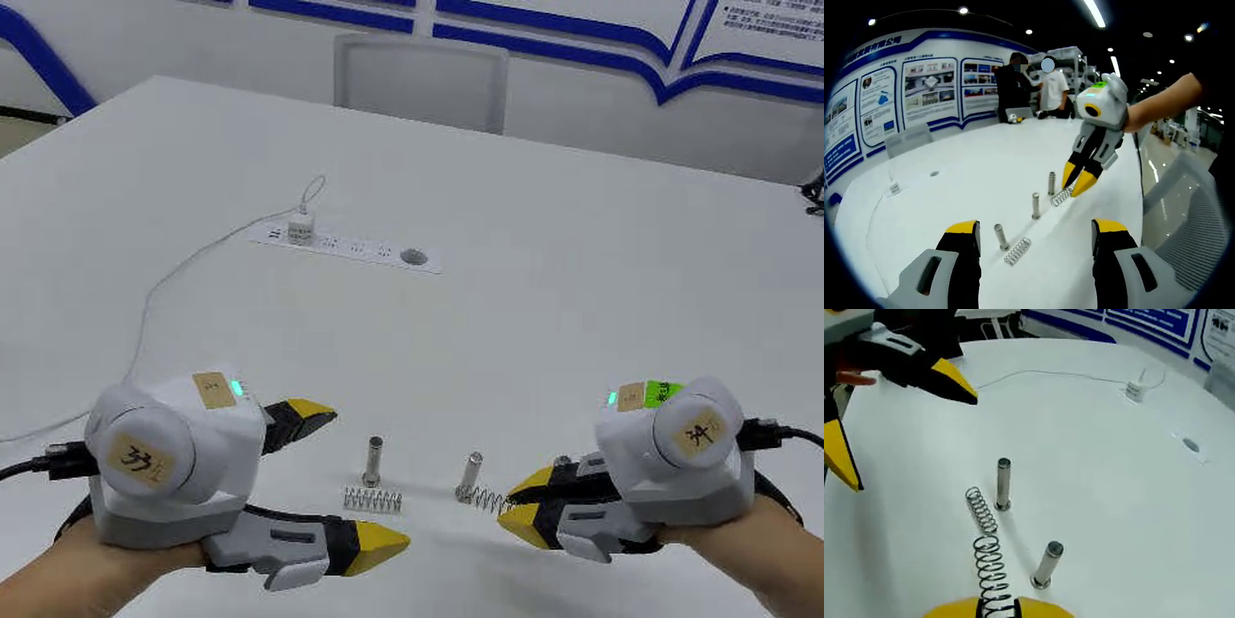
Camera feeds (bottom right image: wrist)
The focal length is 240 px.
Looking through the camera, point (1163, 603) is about 17.7 centimetres away.
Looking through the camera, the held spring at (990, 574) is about 18.7 centimetres away.
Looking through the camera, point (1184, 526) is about 24.9 centimetres away.
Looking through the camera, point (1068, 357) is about 67.6 centimetres away.
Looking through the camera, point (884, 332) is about 16.7 centimetres away.
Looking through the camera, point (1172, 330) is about 174.7 centimetres away.
